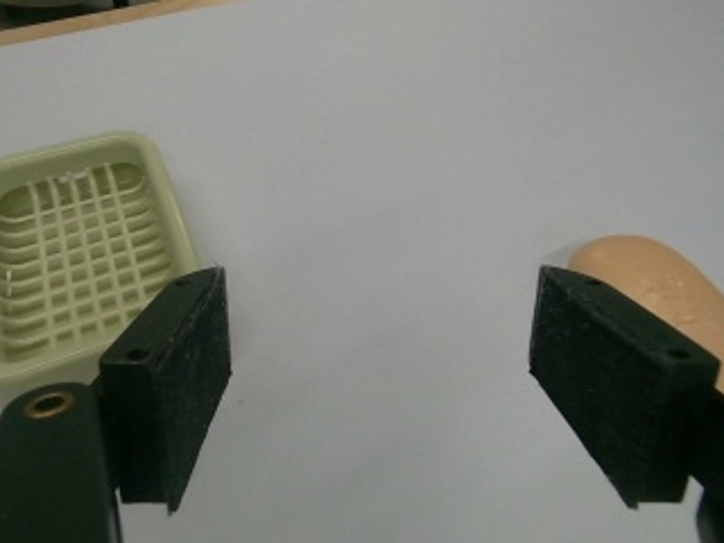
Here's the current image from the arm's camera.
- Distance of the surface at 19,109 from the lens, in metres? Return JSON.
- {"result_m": 0.289}
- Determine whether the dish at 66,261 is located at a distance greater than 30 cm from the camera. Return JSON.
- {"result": false}
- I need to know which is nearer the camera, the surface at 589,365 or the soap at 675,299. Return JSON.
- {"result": "surface at 589,365"}
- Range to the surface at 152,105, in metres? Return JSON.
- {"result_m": 0.300}
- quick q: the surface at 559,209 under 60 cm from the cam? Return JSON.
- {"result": true}
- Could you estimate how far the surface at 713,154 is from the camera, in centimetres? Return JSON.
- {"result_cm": 30.3}
